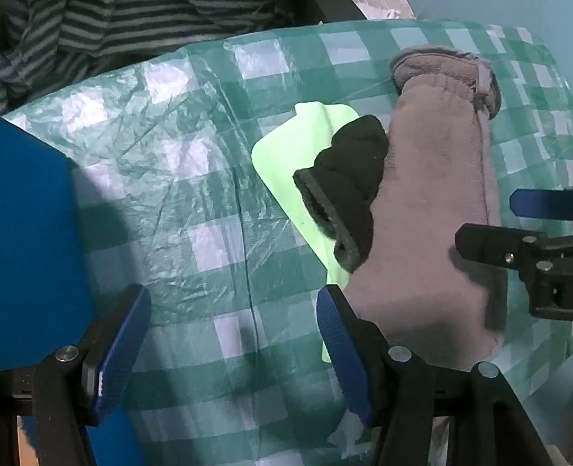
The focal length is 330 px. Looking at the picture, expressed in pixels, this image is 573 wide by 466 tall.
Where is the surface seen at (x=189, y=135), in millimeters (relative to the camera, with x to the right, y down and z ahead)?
(-64, -64, 202)

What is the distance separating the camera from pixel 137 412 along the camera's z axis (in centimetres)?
18.9

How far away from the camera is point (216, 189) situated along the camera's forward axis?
0.20 m

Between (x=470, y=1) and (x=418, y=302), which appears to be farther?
(x=470, y=1)

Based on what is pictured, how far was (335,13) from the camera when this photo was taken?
29.7 cm

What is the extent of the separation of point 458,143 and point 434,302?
0.10 meters

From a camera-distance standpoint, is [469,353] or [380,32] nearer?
[469,353]

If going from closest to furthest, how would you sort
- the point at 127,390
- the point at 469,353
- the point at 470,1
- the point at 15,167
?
1. the point at 15,167
2. the point at 469,353
3. the point at 127,390
4. the point at 470,1

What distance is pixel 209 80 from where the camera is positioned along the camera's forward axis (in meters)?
0.20

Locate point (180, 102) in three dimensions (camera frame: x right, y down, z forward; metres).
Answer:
(-0.071, -0.090, 0.201)

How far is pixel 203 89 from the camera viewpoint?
20.4 cm

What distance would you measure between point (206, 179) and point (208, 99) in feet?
0.19

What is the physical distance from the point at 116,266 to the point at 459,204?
224mm

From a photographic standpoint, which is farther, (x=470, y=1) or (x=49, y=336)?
(x=470, y=1)

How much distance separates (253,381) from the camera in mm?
203

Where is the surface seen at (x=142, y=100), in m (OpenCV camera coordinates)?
(-0.099, -0.093, 0.197)

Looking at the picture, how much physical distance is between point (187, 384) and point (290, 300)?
0.09 meters

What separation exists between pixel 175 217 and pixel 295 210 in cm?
7.8

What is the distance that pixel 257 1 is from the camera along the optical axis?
1.164ft

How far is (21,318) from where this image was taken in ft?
0.34

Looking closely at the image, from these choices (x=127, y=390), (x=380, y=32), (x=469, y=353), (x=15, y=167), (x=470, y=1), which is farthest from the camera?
(x=470, y=1)

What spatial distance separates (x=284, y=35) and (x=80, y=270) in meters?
0.23

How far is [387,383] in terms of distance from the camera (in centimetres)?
7.5
